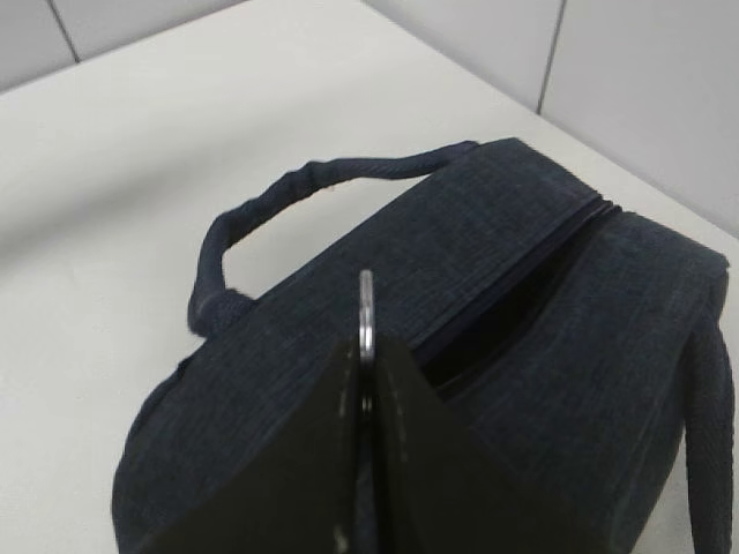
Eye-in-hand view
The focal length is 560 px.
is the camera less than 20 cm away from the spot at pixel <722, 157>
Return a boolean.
false
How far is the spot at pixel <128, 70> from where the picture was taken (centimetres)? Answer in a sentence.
The camera is separated from the spot at pixel <128, 70> by 67.7 cm.
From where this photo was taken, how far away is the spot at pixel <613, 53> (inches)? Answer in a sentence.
The estimated depth of the spot at pixel <613, 53> from the camera is 18.4 in.
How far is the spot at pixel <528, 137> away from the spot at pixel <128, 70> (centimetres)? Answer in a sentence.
The direct distance between the spot at pixel <528, 137> and the spot at pixel <128, 70> works out to 47.0 cm.
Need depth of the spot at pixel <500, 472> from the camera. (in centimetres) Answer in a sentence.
From where the picture was taken, the spot at pixel <500, 472> is about 7.2 cm away.
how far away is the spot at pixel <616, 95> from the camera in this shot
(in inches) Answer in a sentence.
The camera is separated from the spot at pixel <616, 95> by 19.0 in.
